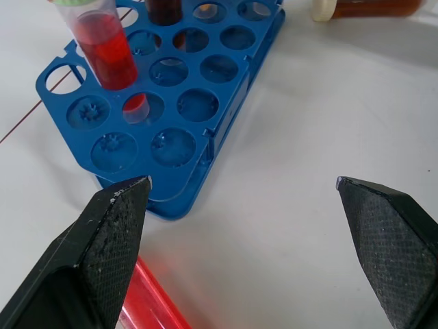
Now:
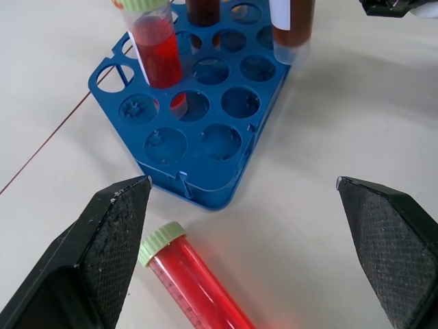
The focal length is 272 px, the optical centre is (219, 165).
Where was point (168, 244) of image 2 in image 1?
hidden
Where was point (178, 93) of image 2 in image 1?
[133, 95]
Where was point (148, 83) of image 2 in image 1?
[100, 85]
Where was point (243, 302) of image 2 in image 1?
[198, 321]
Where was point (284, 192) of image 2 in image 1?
[247, 201]
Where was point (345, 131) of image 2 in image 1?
[314, 136]
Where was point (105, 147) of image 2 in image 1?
[59, 153]
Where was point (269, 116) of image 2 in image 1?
[236, 120]
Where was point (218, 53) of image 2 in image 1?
[178, 53]
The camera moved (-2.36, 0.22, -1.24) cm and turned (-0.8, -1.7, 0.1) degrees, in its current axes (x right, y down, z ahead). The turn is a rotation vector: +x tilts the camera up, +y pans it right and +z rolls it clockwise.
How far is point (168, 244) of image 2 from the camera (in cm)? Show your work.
Match in image 1: hidden, so can't triangulate
Depth ≈ 16.9 cm
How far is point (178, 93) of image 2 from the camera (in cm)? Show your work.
Match in image 1: (133, 95)
Lens distortion: small
Corrected for the turn = (133, 95) rotated by (0.8, 1.7, -0.1) degrees = (141, 92)
Disparity in x = 141 − 178 = -37 px
Pixels from centre = 141 − 219 = -78 px
Depth = (focal length × move right − pixels from centre × move ahead) ÷ disparity = (272 × (-2.36) − (-78) × (-1.24)) ÷ (-37) = (-641.92 − 96.72) ÷ (-37) = -738.64 ÷ (-37) = 20.0 cm
